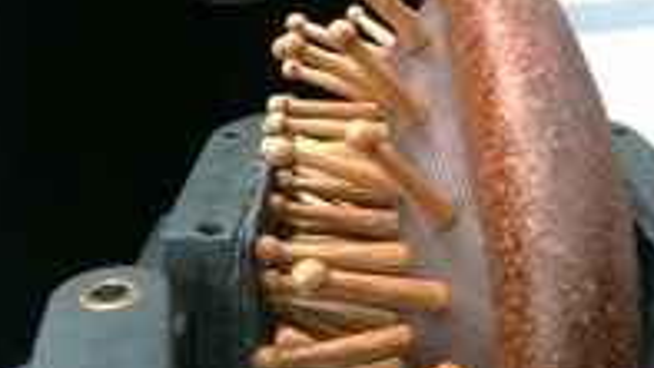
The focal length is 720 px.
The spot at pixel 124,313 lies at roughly 0.07 meters from the camera.
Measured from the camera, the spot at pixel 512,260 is 0.07 meters away.
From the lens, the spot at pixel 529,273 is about 0.07 meters away.
